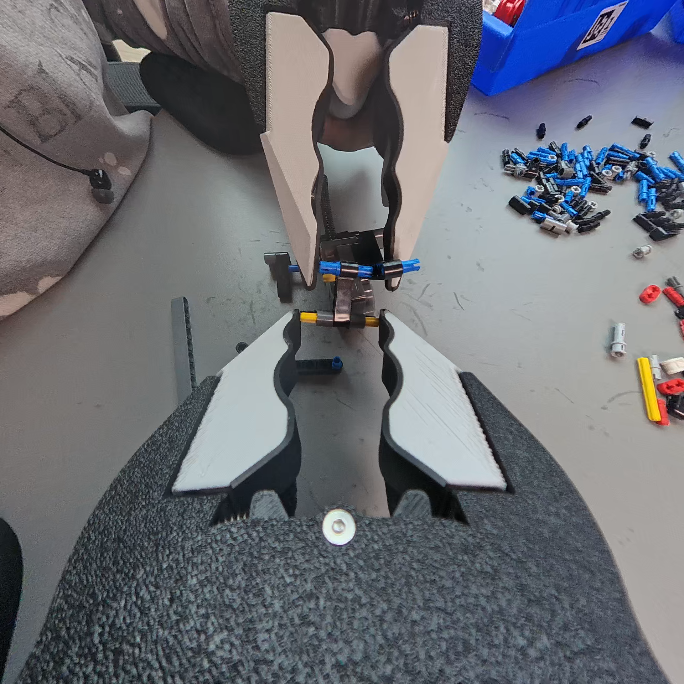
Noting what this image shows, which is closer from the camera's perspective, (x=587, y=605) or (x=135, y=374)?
(x=587, y=605)

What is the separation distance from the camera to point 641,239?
0.733 ft

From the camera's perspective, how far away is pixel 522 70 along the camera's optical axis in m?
0.28

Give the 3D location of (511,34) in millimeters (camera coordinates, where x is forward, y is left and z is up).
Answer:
(235, -139, 252)

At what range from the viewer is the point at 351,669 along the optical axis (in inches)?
1.48

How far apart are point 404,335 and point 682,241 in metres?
0.28

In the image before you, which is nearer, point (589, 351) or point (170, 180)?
point (589, 351)

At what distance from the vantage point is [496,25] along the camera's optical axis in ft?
0.80

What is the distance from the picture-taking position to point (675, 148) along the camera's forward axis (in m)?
0.27

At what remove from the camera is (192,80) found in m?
0.26

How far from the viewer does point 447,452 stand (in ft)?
0.23

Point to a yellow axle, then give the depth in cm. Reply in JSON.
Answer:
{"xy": [307, 317], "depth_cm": 13.8}

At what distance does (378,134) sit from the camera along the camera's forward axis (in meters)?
0.15

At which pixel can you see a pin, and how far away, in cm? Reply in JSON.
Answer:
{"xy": [337, 363], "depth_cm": 17.1}

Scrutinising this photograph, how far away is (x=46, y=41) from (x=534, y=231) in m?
0.34

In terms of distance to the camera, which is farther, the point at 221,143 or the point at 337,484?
the point at 221,143

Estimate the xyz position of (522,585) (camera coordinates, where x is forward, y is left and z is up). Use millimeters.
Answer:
(45, -28, -38)

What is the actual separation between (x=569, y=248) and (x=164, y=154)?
34.3cm

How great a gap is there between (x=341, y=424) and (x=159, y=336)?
0.13m
